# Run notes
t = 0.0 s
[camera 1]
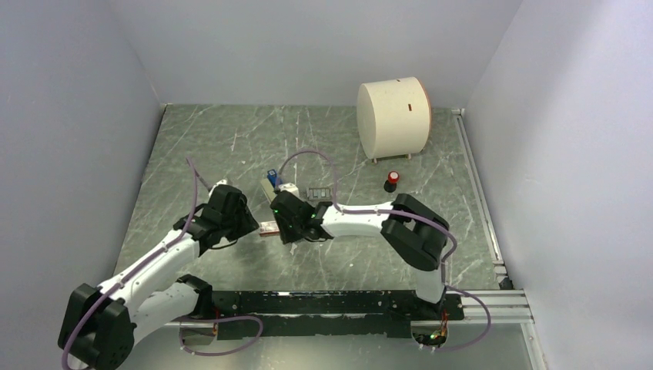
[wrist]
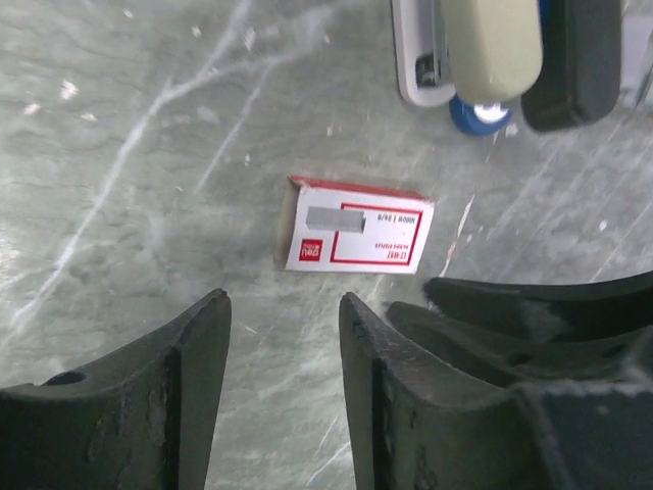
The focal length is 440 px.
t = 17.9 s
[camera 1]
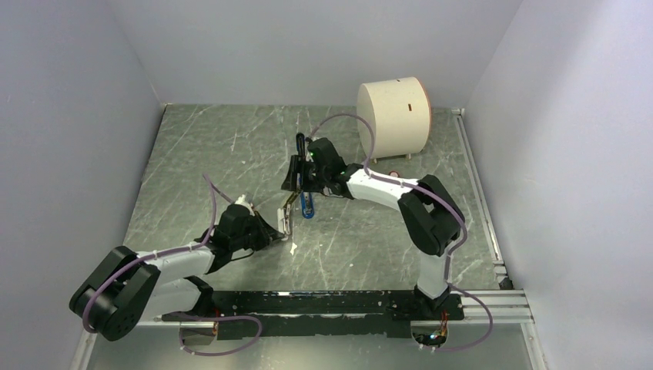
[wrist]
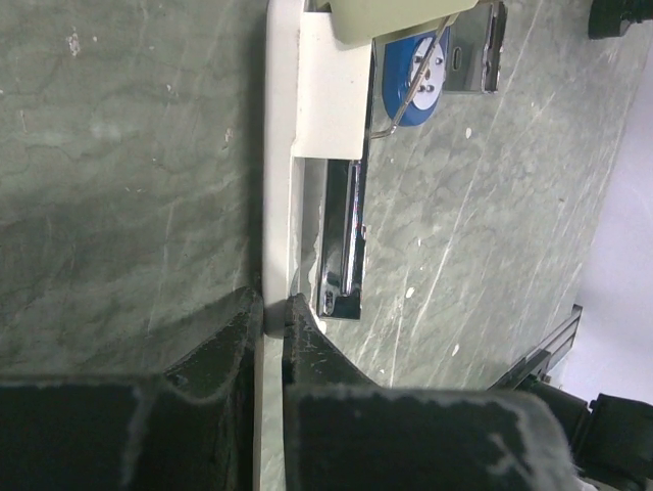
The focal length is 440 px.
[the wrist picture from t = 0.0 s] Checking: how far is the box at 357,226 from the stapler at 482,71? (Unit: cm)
approximately 7.7 centimeters
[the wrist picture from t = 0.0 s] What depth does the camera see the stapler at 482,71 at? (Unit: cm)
approximately 15.4 centimeters
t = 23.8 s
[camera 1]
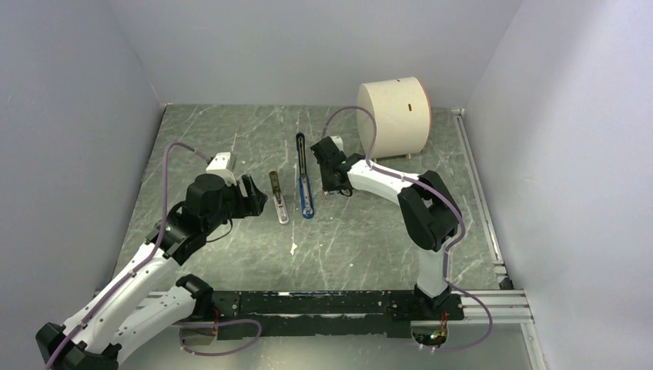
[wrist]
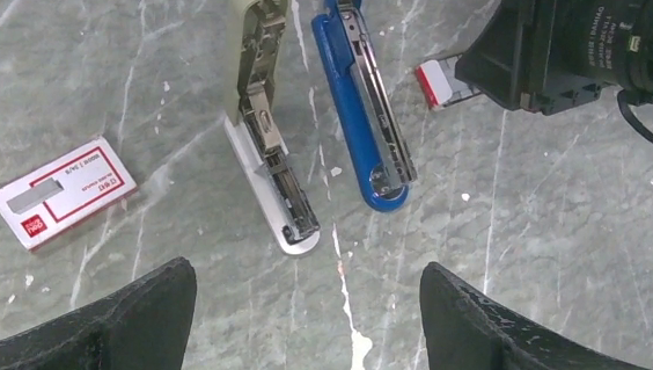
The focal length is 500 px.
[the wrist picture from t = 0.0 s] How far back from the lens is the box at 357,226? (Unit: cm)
approximately 19.4 centimeters
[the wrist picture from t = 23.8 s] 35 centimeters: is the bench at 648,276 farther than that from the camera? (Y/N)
Y
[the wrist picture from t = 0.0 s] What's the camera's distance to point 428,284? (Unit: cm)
approximately 23.9 centimeters
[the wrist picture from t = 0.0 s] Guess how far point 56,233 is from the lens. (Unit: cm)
approximately 15.7 centimeters
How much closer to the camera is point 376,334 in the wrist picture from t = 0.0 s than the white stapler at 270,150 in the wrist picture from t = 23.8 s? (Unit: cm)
21.5 centimeters
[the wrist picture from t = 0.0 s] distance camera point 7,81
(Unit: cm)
approximately 13.7 centimeters
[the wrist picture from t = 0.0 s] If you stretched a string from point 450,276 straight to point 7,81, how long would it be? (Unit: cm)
approximately 21.9 centimeters
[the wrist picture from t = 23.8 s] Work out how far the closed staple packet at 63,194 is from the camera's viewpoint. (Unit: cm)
approximately 28.3 centimeters
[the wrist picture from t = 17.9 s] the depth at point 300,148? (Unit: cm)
approximately 12.0 centimeters
